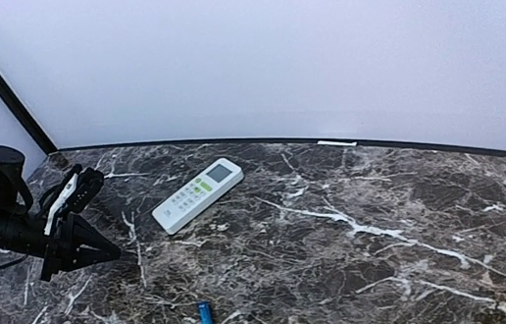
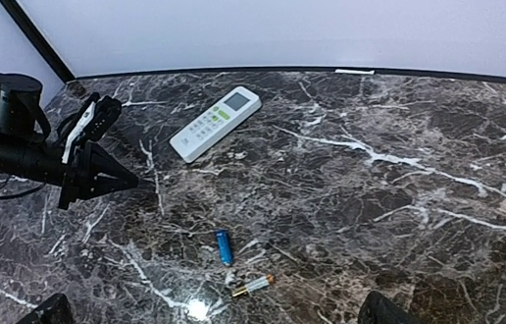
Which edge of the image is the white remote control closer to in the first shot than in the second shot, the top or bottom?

bottom

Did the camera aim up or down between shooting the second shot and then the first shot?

up

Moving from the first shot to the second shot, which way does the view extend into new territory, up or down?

down

